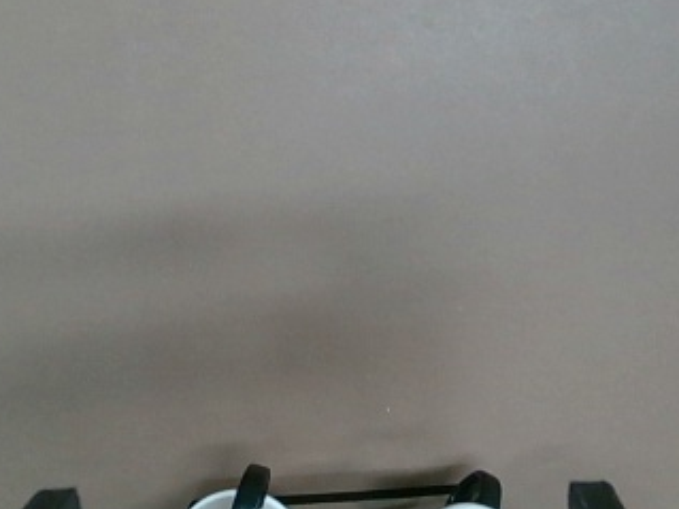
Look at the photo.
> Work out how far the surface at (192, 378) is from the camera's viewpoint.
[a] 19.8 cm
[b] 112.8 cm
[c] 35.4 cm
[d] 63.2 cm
[d]
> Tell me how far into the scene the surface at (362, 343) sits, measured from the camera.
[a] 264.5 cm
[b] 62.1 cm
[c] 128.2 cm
[b]
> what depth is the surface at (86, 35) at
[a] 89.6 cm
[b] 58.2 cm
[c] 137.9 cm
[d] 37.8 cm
[b]
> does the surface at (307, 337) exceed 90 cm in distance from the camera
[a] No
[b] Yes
[a]
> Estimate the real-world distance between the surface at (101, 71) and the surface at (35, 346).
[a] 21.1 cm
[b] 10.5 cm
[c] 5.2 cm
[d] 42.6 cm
[a]
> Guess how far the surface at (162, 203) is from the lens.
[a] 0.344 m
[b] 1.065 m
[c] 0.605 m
[c]
